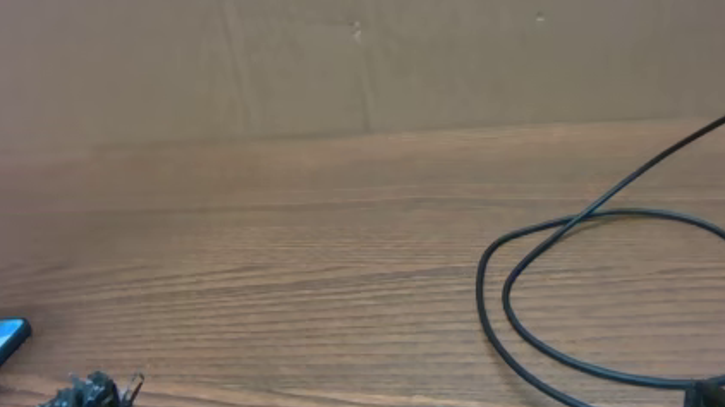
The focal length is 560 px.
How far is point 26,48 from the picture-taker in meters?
0.719

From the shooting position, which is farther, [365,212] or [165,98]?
[165,98]

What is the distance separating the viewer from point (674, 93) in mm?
549

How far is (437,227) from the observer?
45.9cm

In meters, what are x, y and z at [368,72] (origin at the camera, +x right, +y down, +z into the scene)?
(0.008, -0.145, 0.624)

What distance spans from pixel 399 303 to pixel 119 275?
24.3 cm

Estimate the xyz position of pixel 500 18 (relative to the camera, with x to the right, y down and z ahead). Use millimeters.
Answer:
(142, -190, 560)

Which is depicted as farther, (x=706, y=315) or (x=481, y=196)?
(x=481, y=196)

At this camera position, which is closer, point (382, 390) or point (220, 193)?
point (382, 390)

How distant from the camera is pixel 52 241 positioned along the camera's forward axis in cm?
55.3

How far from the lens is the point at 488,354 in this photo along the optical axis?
32.9cm

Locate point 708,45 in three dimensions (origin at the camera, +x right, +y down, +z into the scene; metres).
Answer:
(0.343, -0.157, 0.520)

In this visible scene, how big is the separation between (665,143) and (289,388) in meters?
0.418

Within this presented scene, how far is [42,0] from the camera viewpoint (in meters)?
0.682

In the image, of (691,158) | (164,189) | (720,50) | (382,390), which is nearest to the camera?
(382,390)

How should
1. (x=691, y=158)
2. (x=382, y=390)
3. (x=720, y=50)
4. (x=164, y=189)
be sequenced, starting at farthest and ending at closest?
(x=164, y=189) → (x=720, y=50) → (x=691, y=158) → (x=382, y=390)

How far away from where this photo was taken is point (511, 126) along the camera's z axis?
0.605 metres

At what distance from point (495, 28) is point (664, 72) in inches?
7.01

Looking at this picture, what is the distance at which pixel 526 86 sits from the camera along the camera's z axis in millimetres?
586

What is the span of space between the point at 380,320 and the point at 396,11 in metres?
0.352

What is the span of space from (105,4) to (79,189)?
0.706 ft

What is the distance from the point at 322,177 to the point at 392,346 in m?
0.260

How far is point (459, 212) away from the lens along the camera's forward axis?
472mm
